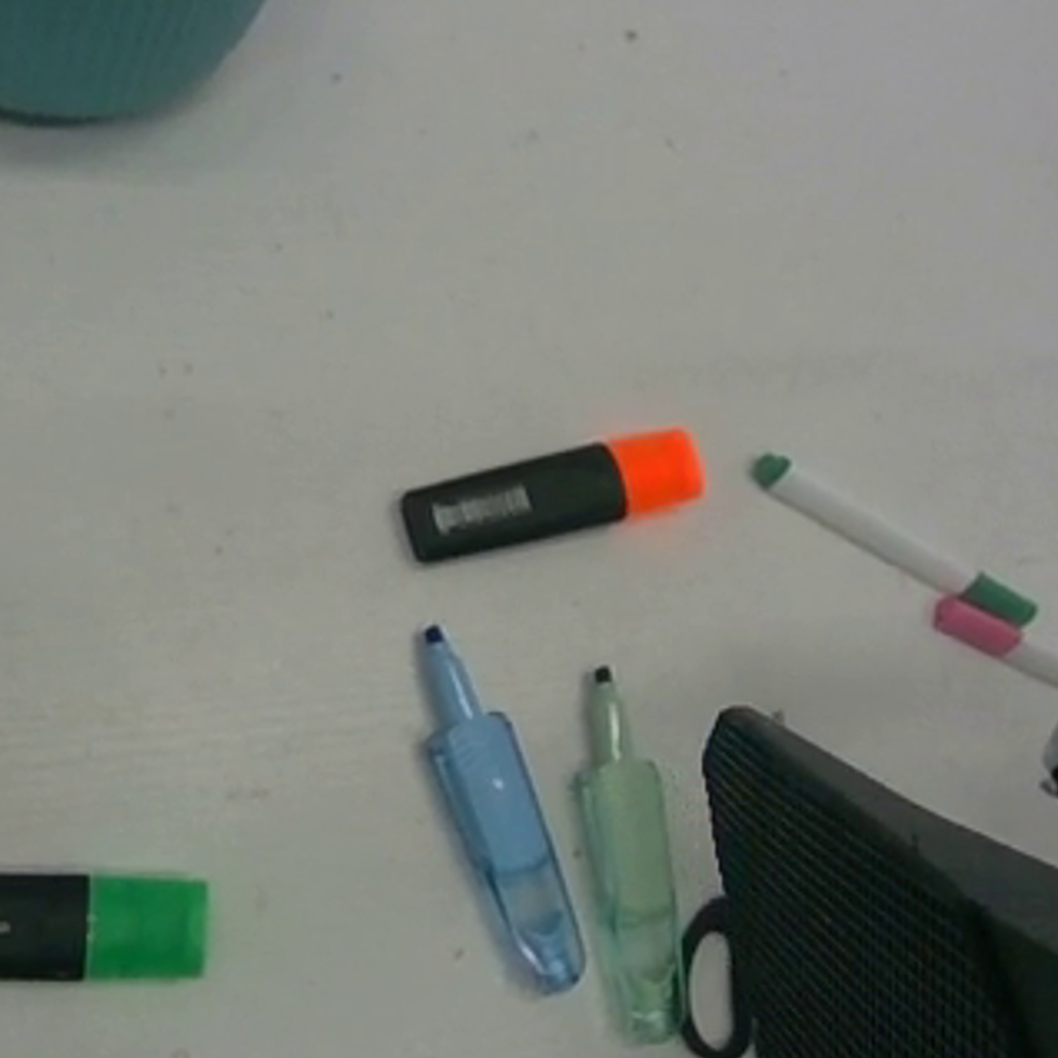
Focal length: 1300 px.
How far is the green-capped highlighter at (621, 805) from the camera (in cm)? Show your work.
Actual size: about 11.4 cm
Edge pixels: (604, 670), (653, 1043)
Size in pixels = sqrt((653 - 604)^2 + (1043 - 670)^2) = 376 px
Depth = focal length * actual size / size in pixels = 1300 * 11.4 / 376 = 39.4 cm
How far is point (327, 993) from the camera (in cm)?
36.9
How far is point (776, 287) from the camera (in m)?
0.492
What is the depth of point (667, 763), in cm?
42.4
